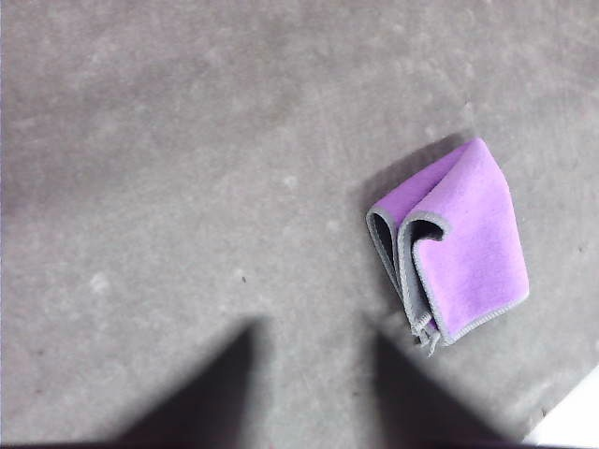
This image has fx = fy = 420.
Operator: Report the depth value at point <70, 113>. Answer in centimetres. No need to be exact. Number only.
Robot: 22
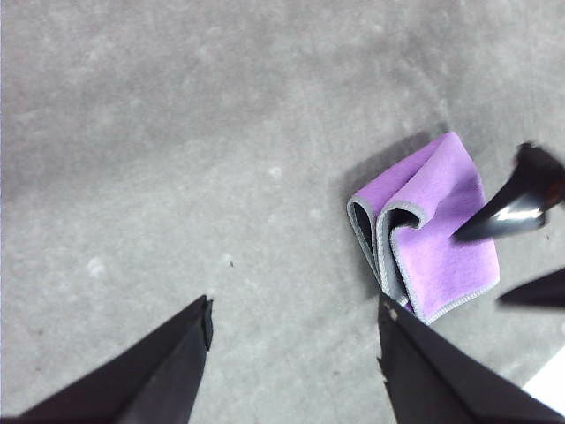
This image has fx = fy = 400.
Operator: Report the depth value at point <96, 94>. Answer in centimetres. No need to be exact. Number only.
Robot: 23
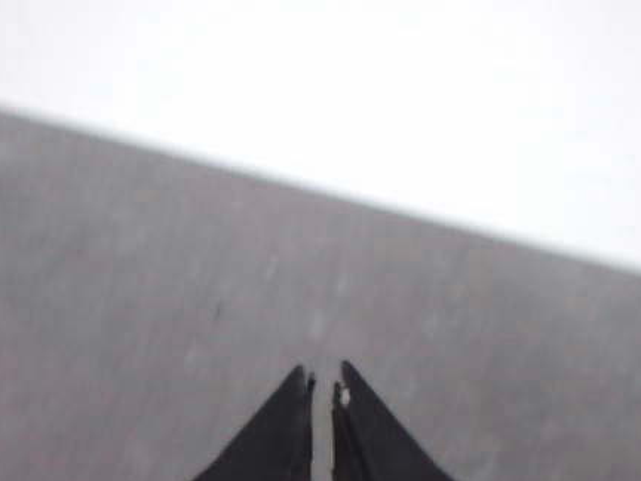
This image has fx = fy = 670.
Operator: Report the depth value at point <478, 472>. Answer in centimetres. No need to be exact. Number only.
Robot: 43
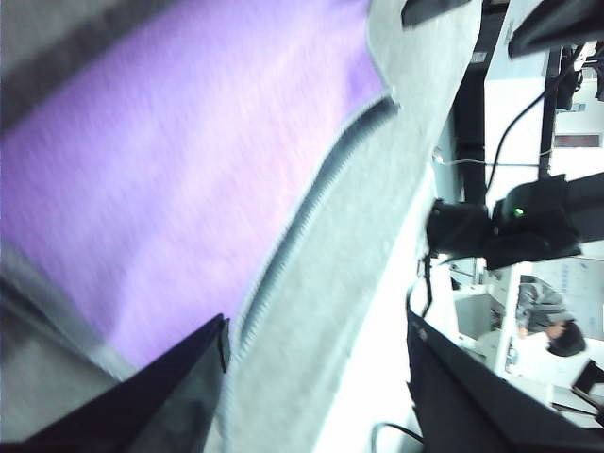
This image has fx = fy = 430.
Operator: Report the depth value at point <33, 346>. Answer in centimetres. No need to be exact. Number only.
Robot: 12
